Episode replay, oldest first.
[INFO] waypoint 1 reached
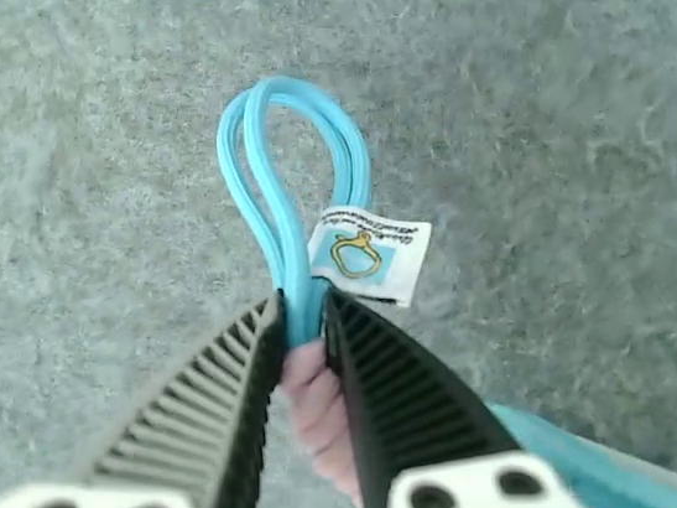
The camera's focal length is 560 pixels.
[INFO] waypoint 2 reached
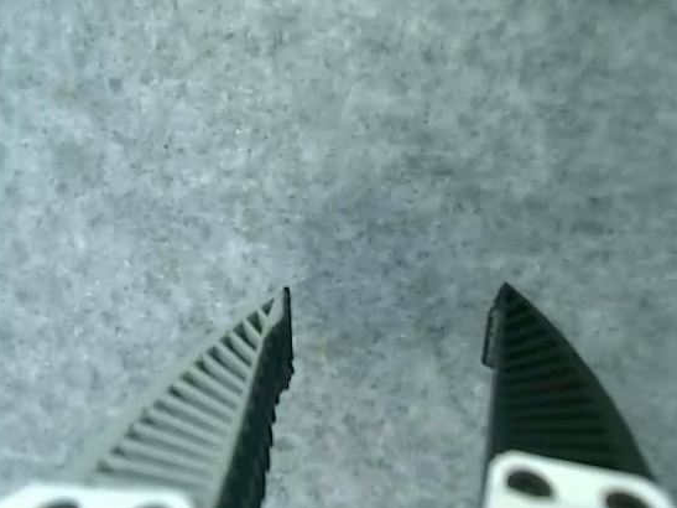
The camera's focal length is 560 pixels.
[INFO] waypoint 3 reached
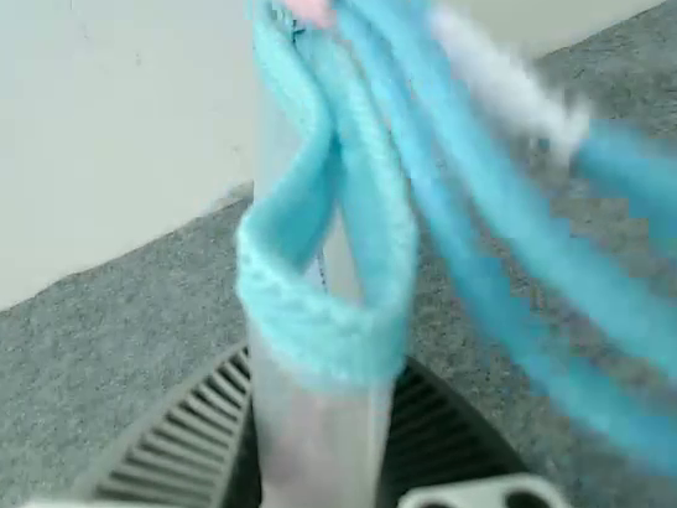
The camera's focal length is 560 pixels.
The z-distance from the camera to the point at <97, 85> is 39.4 centimeters.
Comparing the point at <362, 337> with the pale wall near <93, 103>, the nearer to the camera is the point at <362, 337>.
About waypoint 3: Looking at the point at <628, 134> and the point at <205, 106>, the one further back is the point at <205, 106>.
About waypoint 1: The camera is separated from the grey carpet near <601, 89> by 20.4 centimeters.
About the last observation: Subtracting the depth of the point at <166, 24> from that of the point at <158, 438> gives -29.9 centimeters.
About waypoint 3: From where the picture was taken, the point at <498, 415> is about 24.6 centimeters away.
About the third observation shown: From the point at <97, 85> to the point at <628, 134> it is 34.9 centimeters.
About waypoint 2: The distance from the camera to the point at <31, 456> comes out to 14.5 centimeters.
